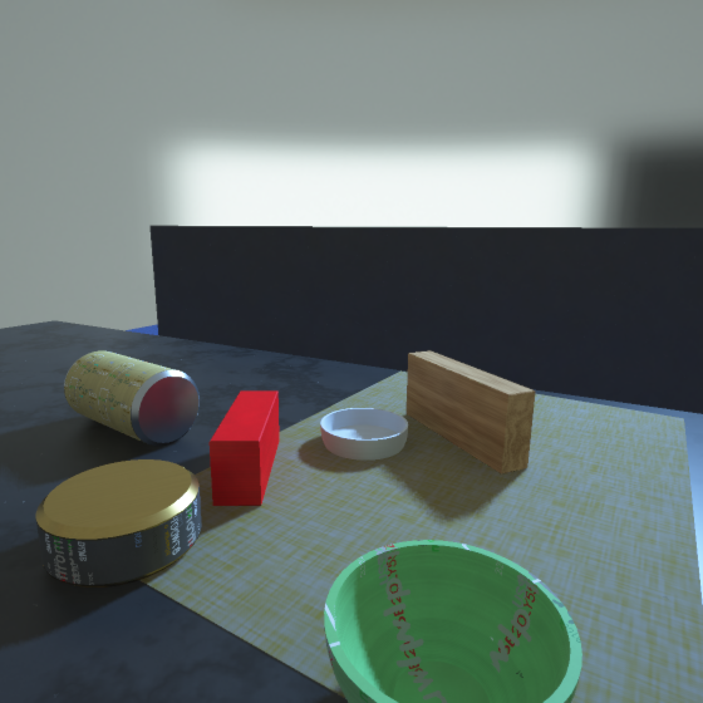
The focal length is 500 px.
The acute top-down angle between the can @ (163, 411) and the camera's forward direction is 54 deg.
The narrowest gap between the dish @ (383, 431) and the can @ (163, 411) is 11.1 centimetres.
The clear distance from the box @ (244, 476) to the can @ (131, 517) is 1.4 centimetres.
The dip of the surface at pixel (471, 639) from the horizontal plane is 46 deg.
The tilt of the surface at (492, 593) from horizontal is 69 deg.
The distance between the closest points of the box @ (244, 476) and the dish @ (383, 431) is 3.7 centimetres.
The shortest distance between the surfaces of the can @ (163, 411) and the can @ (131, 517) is 8.0 centimetres.
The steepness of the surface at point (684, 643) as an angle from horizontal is 0 deg.
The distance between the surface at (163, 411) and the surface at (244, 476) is 12.8 centimetres.
